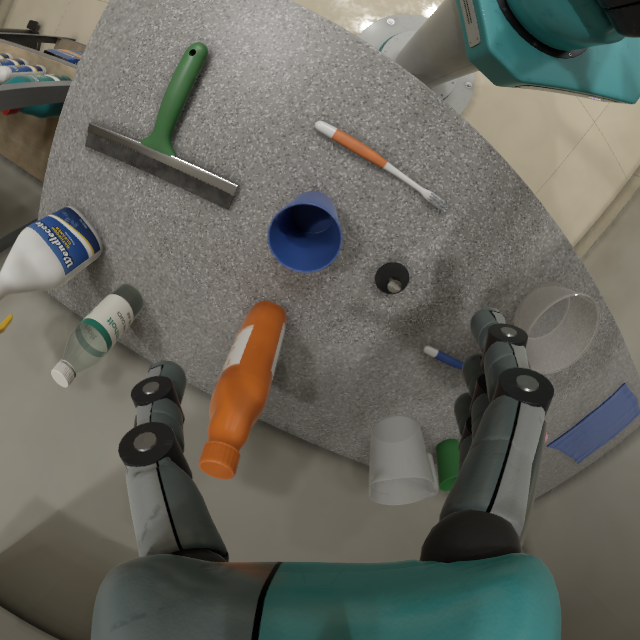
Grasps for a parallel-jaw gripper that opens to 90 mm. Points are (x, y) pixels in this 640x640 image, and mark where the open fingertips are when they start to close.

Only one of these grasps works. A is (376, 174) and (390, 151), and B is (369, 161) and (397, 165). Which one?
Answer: A

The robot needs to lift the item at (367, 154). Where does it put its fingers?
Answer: [[363, 174], [385, 141]]

